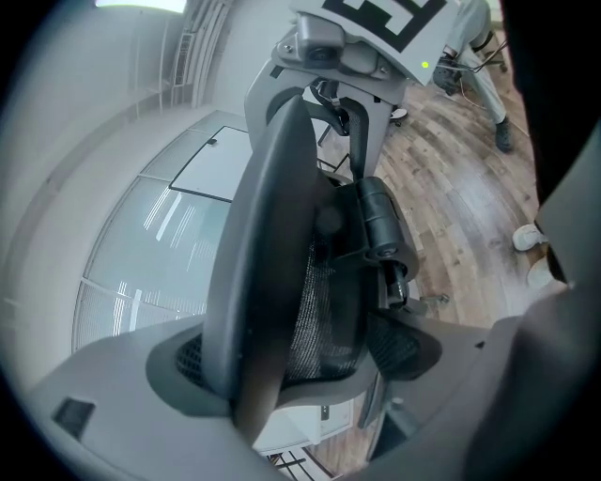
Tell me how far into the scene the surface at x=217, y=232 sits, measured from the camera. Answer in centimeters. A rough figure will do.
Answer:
About 107 centimeters from the camera.
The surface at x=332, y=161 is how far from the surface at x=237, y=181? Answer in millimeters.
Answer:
1763 millimeters
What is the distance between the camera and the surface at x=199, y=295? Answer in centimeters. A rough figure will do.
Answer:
Maybe 82 centimeters.
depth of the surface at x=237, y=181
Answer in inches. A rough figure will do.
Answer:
Maybe 39 inches.
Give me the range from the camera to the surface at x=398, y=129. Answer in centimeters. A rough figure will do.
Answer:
The camera is 107 centimeters from the surface at x=398, y=129.
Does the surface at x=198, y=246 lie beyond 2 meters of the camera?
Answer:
No.
